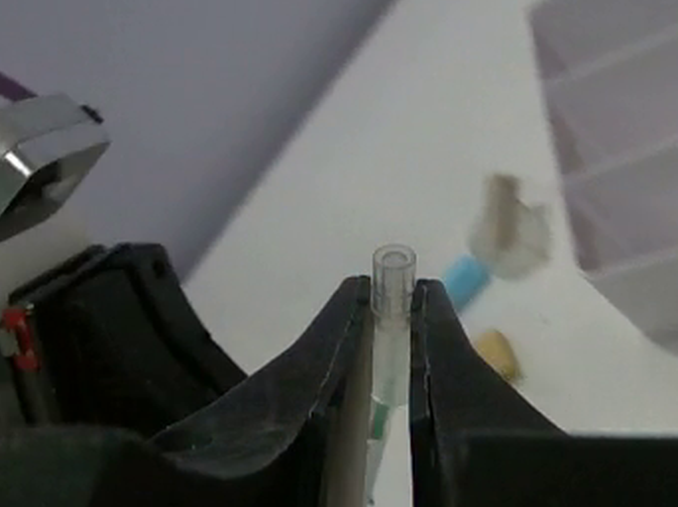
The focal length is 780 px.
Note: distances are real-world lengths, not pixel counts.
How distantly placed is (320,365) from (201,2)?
0.768 meters

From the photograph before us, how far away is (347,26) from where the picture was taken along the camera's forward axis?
0.891 meters

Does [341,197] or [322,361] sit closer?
[322,361]

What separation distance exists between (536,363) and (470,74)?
31.3 centimetres

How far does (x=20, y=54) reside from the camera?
737 mm

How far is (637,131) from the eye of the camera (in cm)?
40.2

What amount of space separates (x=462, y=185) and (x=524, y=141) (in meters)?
0.059

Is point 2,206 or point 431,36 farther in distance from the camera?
point 431,36

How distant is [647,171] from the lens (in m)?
0.366

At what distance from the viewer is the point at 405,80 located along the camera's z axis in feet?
2.447

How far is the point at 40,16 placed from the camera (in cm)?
73.6

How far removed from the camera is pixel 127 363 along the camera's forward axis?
0.854 ft

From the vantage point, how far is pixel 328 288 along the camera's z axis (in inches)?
25.46

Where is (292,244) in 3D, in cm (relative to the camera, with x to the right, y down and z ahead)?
(-4.1, -0.9, 72.4)

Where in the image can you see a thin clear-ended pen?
(393, 272)

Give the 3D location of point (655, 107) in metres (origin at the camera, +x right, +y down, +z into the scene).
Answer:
(0.165, -0.076, 0.388)

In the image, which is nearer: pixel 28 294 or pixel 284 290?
pixel 28 294

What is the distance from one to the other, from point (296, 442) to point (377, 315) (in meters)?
0.056
